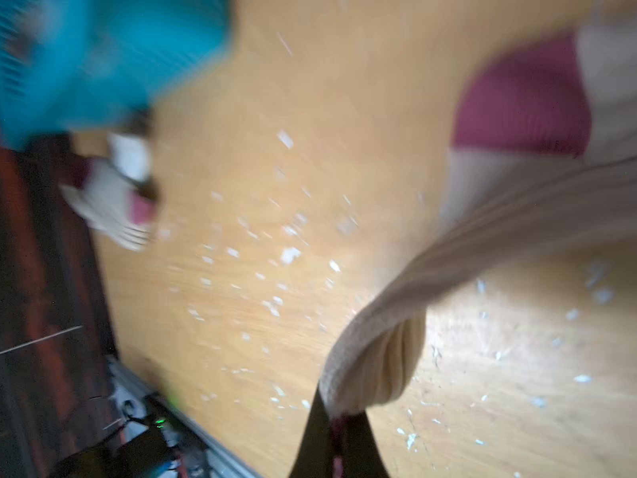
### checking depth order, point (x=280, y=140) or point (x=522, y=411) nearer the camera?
point (x=522, y=411)

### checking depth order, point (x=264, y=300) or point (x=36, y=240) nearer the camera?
point (x=264, y=300)

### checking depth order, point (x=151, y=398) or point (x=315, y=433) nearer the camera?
point (x=315, y=433)

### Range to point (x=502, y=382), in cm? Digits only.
13.1

